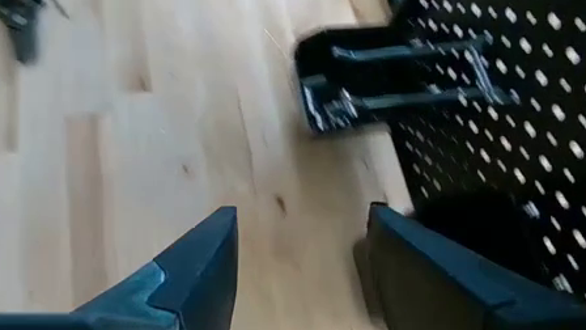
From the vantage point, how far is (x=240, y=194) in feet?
1.397

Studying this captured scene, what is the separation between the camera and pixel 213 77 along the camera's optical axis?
0.464 metres

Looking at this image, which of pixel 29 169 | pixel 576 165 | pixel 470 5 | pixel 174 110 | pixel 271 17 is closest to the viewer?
pixel 576 165

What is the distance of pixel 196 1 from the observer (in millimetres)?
493

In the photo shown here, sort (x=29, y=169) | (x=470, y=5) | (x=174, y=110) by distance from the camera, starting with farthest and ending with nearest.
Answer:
(x=174, y=110) → (x=29, y=169) → (x=470, y=5)

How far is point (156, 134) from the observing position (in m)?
0.425

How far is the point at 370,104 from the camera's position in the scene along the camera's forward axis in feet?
1.315

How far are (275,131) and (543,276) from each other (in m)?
0.272

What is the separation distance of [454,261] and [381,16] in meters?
0.535

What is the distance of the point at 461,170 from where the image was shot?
37.7cm

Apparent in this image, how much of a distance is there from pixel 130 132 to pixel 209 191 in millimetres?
101

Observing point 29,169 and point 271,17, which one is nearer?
point 29,169

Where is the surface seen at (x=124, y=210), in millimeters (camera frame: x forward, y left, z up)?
(392, 159, -43)

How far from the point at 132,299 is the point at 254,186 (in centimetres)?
37.3

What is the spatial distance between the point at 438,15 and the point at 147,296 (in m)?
0.376

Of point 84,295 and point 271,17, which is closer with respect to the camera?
point 84,295

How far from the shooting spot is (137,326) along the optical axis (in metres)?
0.044

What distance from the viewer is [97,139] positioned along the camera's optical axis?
0.407 meters

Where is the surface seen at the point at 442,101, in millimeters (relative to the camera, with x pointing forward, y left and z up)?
(377, -130, 56)

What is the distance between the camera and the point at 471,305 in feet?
0.209

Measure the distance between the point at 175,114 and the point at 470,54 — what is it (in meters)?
0.282

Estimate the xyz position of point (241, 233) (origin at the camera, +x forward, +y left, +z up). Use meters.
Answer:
(0.413, 0.051, -0.067)

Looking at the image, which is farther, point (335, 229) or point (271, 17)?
point (271, 17)
